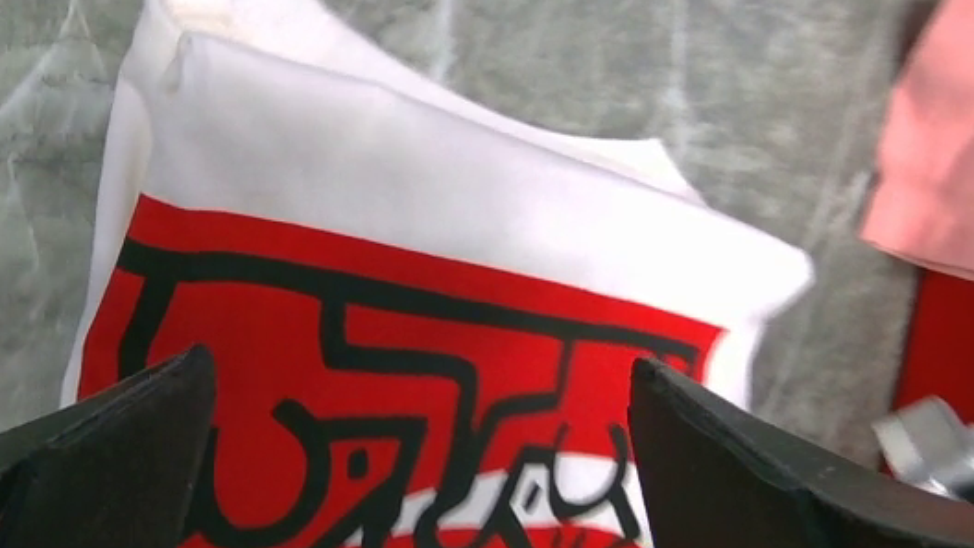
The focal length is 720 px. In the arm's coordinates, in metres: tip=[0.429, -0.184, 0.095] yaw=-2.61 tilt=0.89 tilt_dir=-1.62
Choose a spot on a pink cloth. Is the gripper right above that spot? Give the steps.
Pink cloth: pixel (956, 202)
Spot straight below the gripper: (305, 317)
Offset right in the picture ≈ 0.352 m
Offset up in the picture ≈ 0.025 m
Picture right, in the arm's axes = (cos(yaw), sin(yaw)) = (cos(-2.61), sin(-2.61)) = (-0.862, -0.507)
Picture up, in the arm's axes = (-sin(yaw), cos(yaw)) = (0.507, -0.862)
Move = offset right × picture right + offset up × picture up = 0.352 × (-0.862, -0.507) + 0.025 × (0.507, -0.862) = (-0.291, -0.200) m
Target = tip + move = (0.429, -0.184) + (-0.291, -0.200) = (0.138, -0.384) m
Distance to move = √((-0.291)² + (-0.200)²) = 0.353 m
Lined up (within 0.02 m)? 0.353 ≥ 0.02, so no
